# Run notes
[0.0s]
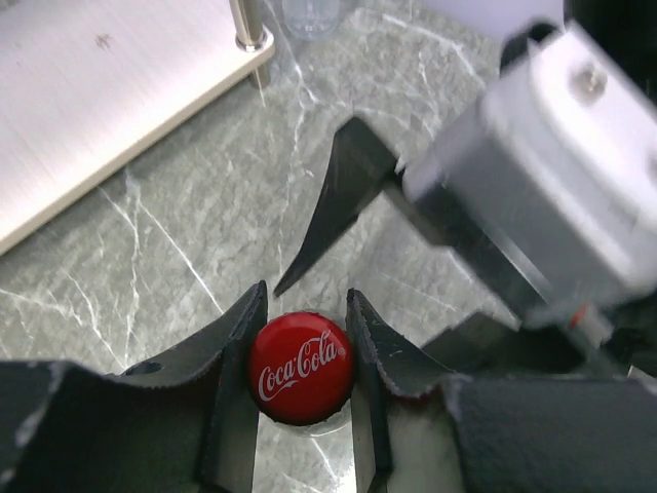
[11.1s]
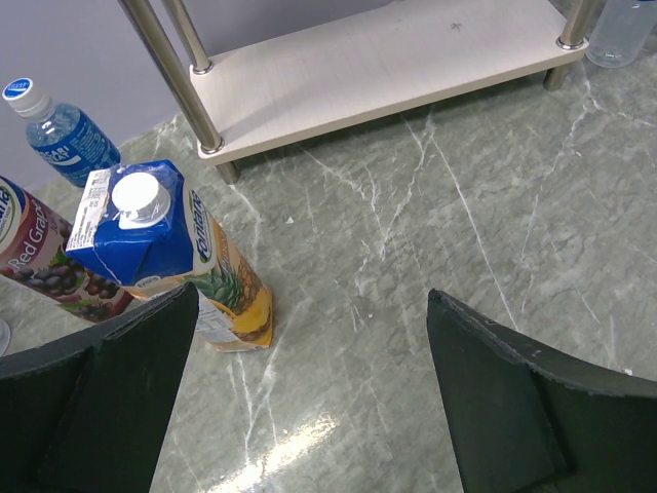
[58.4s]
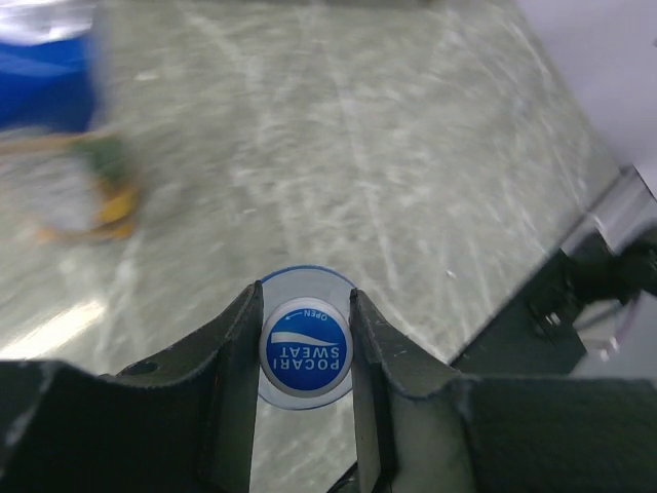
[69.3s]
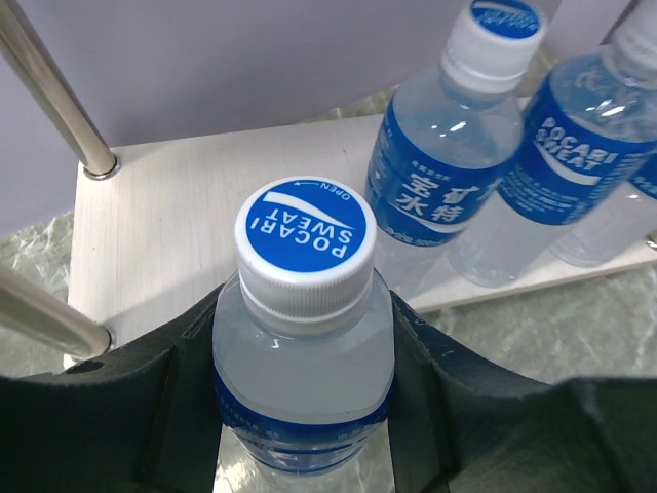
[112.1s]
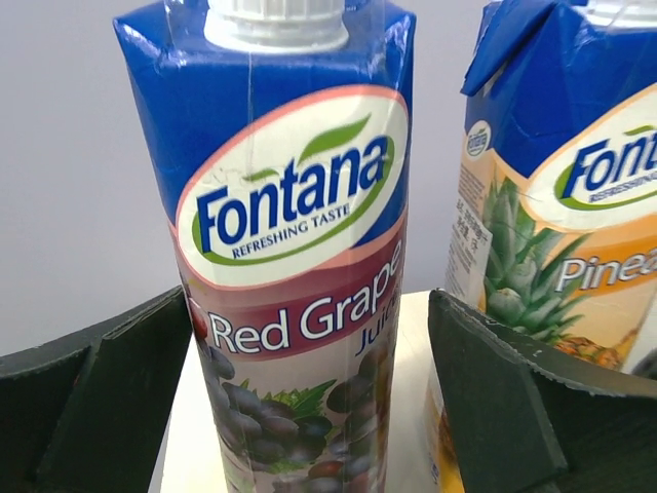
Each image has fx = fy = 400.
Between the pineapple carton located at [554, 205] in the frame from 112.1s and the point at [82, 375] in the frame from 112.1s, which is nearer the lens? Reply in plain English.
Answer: The point at [82, 375] in the frame from 112.1s sits closer.
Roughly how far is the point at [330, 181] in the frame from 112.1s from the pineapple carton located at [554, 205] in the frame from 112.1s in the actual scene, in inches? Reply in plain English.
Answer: That's roughly 3.0in.
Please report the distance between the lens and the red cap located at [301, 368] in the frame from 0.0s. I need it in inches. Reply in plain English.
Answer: Roughly 4.0in from the viewpoint.
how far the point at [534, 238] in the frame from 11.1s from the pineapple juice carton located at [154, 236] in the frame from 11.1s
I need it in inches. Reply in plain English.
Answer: Approximately 15.4in.
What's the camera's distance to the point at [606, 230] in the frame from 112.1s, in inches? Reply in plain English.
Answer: Somewhere near 4.7in.
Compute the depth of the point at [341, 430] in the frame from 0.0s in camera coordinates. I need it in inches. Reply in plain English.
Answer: Estimated at 14.6in.
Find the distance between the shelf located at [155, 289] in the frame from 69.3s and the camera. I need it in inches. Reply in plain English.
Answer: About 11.8in.
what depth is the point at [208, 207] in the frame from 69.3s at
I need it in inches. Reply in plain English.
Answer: Looks like 13.2in.
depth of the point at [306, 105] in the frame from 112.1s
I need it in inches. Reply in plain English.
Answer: Around 3.2in.
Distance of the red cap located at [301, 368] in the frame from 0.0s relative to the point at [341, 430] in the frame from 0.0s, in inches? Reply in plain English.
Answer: About 11.9in.
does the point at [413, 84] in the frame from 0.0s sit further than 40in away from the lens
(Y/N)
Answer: N
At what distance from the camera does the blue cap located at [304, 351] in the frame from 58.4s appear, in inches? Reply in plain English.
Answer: Close to 4.8in.
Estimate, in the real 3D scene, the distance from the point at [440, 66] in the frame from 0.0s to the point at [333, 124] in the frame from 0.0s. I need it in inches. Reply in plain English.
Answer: ~5.8in
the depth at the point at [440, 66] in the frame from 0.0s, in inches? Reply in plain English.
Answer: The point at [440, 66] in the frame from 0.0s sits about 18.3in away.
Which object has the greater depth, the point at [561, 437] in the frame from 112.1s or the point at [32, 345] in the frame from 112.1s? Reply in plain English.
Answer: That's the point at [32, 345] in the frame from 112.1s.
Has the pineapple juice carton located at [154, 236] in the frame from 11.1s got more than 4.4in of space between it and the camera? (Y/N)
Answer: Y
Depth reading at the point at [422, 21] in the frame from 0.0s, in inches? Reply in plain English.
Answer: That's 18.8in.
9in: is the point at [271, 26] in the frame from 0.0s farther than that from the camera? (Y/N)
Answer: Y
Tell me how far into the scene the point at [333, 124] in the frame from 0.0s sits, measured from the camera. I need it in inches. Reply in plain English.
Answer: Roughly 17.4in.
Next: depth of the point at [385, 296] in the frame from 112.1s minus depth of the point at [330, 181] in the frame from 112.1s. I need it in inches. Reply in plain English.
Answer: by 1.0in
